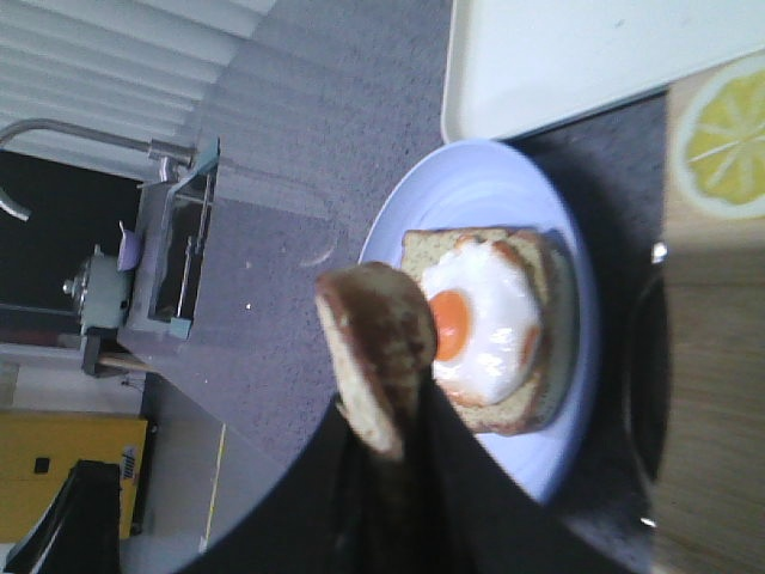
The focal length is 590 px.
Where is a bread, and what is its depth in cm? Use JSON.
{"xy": [375, 317], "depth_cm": 9.6}
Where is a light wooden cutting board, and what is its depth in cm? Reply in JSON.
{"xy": [710, 487], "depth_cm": 19.6}
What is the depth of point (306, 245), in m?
0.59
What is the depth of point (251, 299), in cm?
73.1
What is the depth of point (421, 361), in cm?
9.9
